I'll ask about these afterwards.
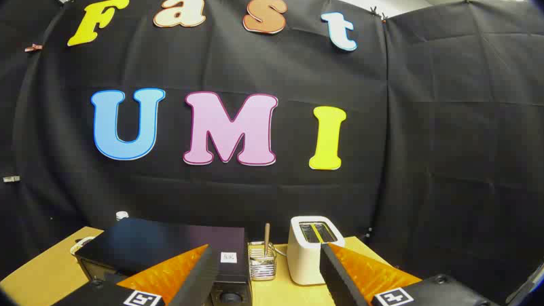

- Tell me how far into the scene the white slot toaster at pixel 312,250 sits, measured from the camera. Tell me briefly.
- 46.5 cm, roughly.
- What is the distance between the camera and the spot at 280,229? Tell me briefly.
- 90.7 cm.
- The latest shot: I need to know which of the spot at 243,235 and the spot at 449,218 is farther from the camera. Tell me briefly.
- The spot at 449,218, by depth.
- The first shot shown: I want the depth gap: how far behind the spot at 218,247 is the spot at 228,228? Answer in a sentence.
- It's 10.1 cm farther away.
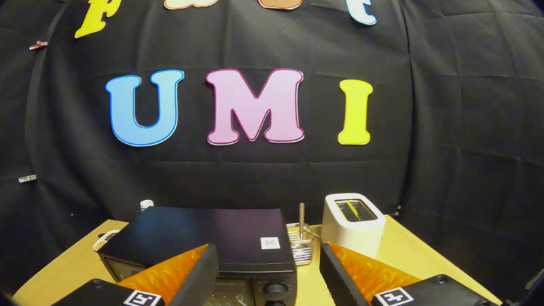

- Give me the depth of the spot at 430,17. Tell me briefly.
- 70.4 cm from the camera.
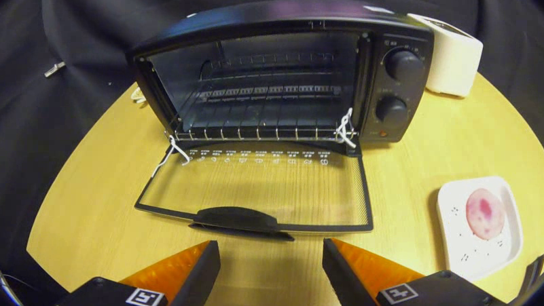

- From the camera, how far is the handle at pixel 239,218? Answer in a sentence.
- It's roughly 21.1 cm from the lens.
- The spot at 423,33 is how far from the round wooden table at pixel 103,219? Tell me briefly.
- Around 50.4 cm, point to point.
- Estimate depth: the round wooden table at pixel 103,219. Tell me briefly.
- 26.8 cm.
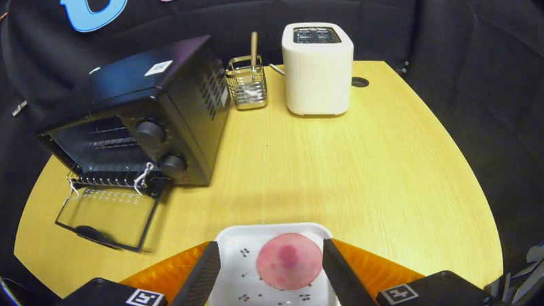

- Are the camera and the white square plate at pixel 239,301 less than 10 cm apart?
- no
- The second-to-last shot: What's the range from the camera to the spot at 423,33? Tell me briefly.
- Depth: 14.5 cm.
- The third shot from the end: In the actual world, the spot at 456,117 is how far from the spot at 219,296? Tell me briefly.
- Estimated: 108.9 cm.
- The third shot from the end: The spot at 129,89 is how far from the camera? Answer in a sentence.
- The depth is 73.2 cm.
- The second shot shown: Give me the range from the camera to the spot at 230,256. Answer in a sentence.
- Its depth is about 28.8 cm.
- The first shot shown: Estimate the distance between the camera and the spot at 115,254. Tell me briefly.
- 29.1 cm.
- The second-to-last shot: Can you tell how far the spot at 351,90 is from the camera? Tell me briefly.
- Roughly 23.2 cm from the viewpoint.
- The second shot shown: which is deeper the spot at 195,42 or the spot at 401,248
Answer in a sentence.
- The spot at 195,42 is the more distant one.
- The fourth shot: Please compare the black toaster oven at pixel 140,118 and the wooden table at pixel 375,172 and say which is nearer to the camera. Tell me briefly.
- the black toaster oven
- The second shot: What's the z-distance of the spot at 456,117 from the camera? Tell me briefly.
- About 71.9 cm from the camera.
